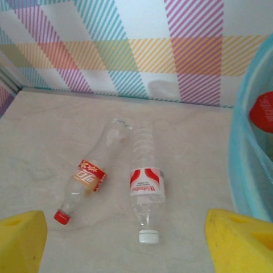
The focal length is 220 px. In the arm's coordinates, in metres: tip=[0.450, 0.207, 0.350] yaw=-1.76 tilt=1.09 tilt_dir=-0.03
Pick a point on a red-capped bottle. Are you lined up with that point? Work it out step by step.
Red-capped bottle: pixel (87, 173)
Spot straight below the gripper: (185, 271)
Gap right in the picture ≈ -0.157 m
Gap up in the picture ≈ 0.167 m
Picture right, in the arm's axes = (cos(yaw), sin(yaw)) = (cos(-1.76), sin(-1.76)) = (-0.188, -0.982)
Picture up, in the arm's axes = (-sin(yaw), cos(yaw)) = (0.982, -0.188)
Move = gap right × picture right + gap up × picture up = -0.157 × (-0.188, -0.982) + 0.167 × (0.982, -0.188) = (0.194, 0.123) m
Target = tip + move = (0.450, 0.207) + (0.194, 0.123) = (0.644, 0.330) m
Distance to move = √(0.194² + 0.123²) = 0.230 m
Lined up (within 0.02 m)? 0.230 ≥ 0.02, so no
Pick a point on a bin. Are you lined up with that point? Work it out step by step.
Bin: pixel (246, 153)
Spot straight below the gripper: (185, 271)
Gap right in the picture ≈ 0.061 m
Gap up in the picture ≈ 0.037 m
Picture right, in the arm's axes = (cos(yaw), sin(yaw)) = (cos(-1.76), sin(-1.76)) = (-0.188, -0.982)
Picture up, in the arm's axes = (-sin(yaw), cos(yaw)) = (0.982, -0.188)
Move = gap right × picture right + gap up × picture up = 0.061 × (-0.188, -0.982) + 0.037 × (0.982, -0.188) = (0.025, -0.067) m
Target = tip + move = (0.450, 0.207) + (0.025, -0.067) = (0.475, 0.140) m
Distance to move = √(0.025² + (-0.067)²) = 0.072 m
Lined up (within 0.02 m)? 0.072 ≥ 0.02, so no
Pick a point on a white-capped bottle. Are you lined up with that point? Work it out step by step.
White-capped bottle: pixel (146, 185)
Spot straight below the gripper: (185, 271)
Gap right in the picture ≈ -0.040 m
Gap up in the picture ≈ 0.127 m
Picture right, in the arm's axes = (cos(yaw), sin(yaw)) = (cos(-1.76), sin(-1.76)) = (-0.188, -0.982)
Picture up, in the arm's axes = (-sin(yaw), cos(yaw)) = (0.982, -0.188)
Move = gap right × picture right + gap up × picture up = -0.040 × (-0.188, -0.982) + 0.127 × (0.982, -0.188) = (0.132, 0.015) m
Target = tip + move = (0.450, 0.207) + (0.132, 0.015) = (0.582, 0.222) m
Distance to move = √(0.132² + 0.015²) = 0.133 m
Lined up (within 0.02 m)? 0.133 ≥ 0.02, so no
